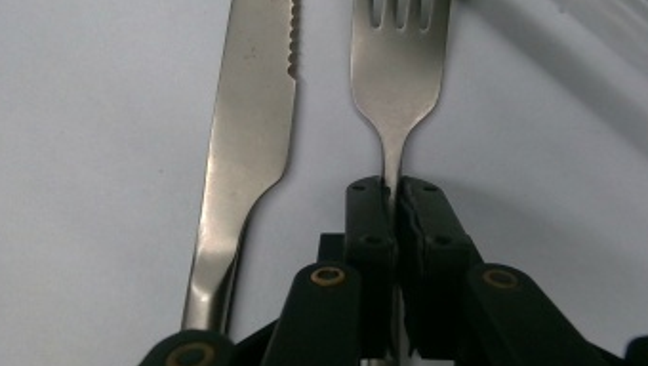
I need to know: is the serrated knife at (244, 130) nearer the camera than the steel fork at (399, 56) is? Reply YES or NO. NO
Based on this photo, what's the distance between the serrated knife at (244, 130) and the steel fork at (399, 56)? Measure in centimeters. Somewhere around 4.5 cm.
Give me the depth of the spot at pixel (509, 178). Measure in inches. Its depth is about 4.1 in.
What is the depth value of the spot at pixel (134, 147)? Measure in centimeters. I'd say 11.4 cm.
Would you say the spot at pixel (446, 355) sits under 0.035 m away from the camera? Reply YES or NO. NO
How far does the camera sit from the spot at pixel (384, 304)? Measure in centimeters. Looks like 7.4 cm.
